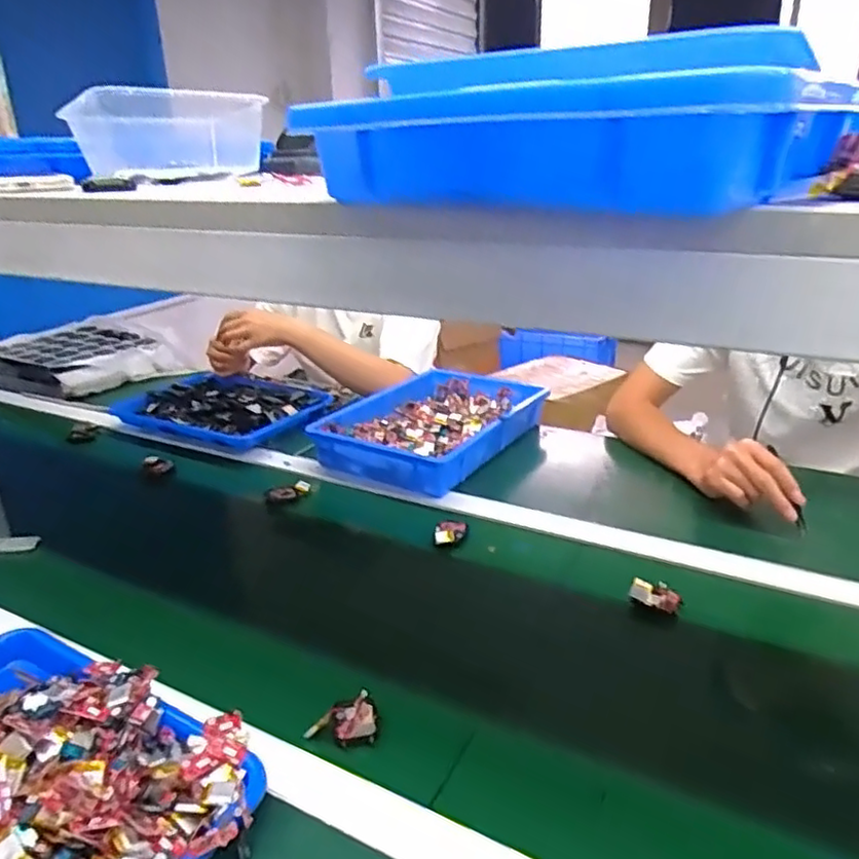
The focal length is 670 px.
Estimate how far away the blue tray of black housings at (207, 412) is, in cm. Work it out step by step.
Endpoints: (110, 411), (330, 397)
Actual size ~ 37.9 cm
Size in the image = sqrt((330 - 110)**2 + (411 - 397)**2) = 220 px
Depth = focal length * actual size / size in the image = 670 * 37.9 / 220 = 115.4 cm
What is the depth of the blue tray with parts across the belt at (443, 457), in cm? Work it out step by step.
Endpoints: (342, 472), (543, 388)
Actual size ~ 35.7 cm
Size in the image = sqrt((543 - 342)**2 + (472 - 388)**2) = 218 px
Depth = focal length * actual size / size in the image = 670 * 35.7 / 218 = 109.7 cm
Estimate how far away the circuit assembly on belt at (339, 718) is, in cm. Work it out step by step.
Endpoints: (304, 739), (374, 702)
Actual size ~ 6.6 cm
Size in the image = sqrt((374 - 304)**2 + (739 - 702)**2) = 79 px
Depth = focal length * actual size / size in the image = 670 * 6.6 / 79 = 56.0 cm
